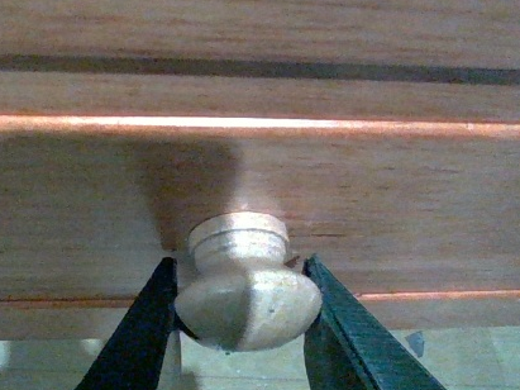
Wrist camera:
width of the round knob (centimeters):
1.8
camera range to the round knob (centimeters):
7.5
